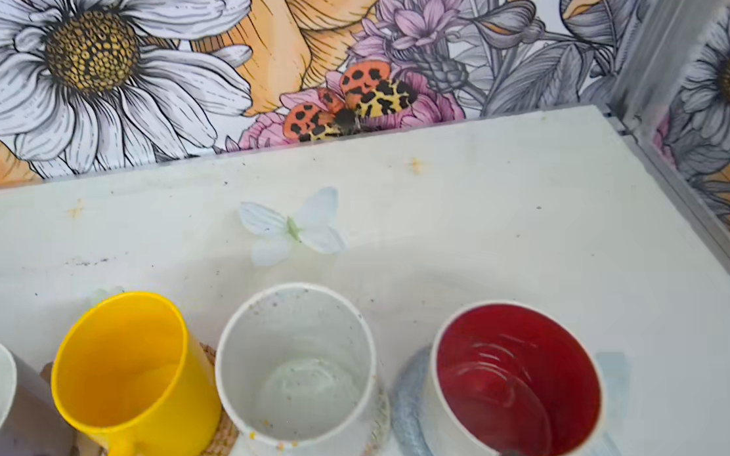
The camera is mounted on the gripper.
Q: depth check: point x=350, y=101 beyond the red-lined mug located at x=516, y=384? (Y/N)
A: Y.
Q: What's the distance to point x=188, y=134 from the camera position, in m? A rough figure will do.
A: 0.49 m.
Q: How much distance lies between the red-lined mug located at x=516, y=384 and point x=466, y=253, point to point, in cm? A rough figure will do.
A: 12 cm.
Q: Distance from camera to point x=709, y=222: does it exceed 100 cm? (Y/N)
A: N.
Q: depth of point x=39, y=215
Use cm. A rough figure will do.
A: 44 cm.
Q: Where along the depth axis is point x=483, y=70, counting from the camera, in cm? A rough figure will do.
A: 51 cm.
